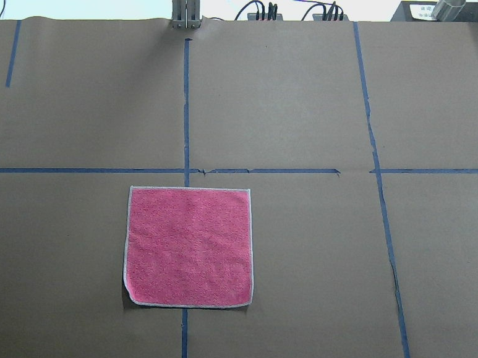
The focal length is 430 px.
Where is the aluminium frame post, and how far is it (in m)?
(185, 13), 0.990 m
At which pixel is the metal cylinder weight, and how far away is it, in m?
(444, 10), 1.077 m
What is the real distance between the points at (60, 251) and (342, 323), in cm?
54.6
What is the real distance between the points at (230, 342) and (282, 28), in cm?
73.8
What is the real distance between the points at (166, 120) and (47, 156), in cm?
26.2
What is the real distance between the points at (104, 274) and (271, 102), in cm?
52.3
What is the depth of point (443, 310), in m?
0.796
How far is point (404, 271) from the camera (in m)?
0.825
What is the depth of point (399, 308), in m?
0.795
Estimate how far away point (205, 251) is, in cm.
83.0
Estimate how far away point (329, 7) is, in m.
1.124
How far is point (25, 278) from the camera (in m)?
0.814
